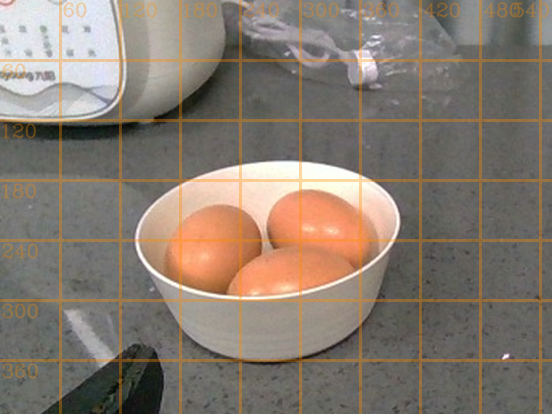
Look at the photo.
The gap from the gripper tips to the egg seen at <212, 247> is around 20 cm.
